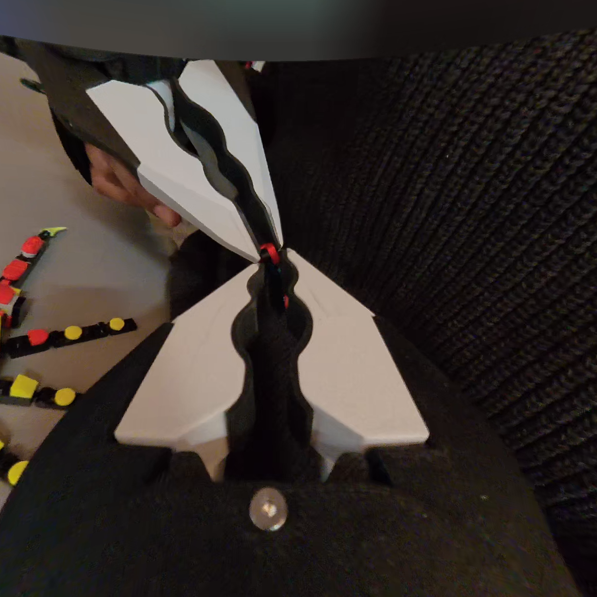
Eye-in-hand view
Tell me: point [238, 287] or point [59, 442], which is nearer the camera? Point [59, 442] is nearer the lens.
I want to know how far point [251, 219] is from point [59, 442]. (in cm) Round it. Around 12 cm.
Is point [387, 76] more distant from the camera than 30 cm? no
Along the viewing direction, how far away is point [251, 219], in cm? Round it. 15 cm or so.
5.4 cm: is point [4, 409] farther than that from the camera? yes
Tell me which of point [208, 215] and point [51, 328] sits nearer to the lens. Closer: point [208, 215]
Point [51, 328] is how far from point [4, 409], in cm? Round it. About 5 cm apart.
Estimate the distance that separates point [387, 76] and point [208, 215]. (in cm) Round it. Best guess: 10 cm.
